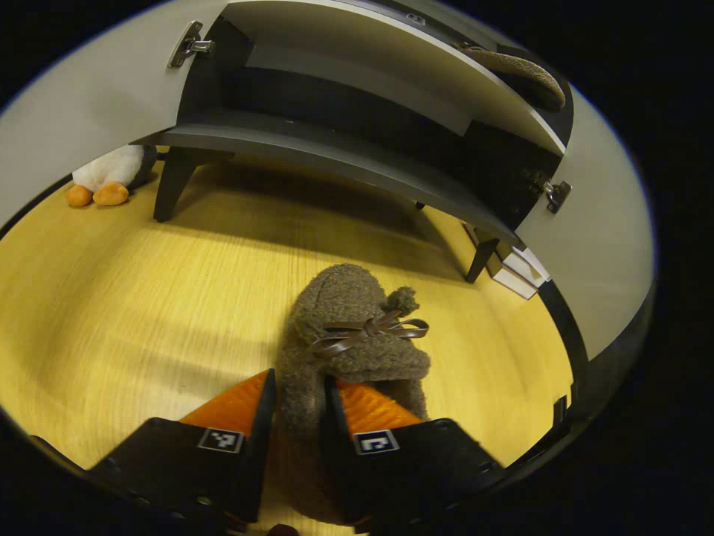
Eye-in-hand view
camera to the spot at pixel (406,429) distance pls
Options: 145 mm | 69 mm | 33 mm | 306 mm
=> 69 mm
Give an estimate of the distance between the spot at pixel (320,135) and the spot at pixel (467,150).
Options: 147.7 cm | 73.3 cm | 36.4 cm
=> 36.4 cm
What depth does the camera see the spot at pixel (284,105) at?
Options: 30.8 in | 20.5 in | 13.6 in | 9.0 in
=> 13.6 in
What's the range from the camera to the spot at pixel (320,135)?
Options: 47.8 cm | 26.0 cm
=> 26.0 cm
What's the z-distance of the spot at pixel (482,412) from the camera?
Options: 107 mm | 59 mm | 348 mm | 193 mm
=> 193 mm
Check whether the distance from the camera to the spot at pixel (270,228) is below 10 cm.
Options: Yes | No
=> No
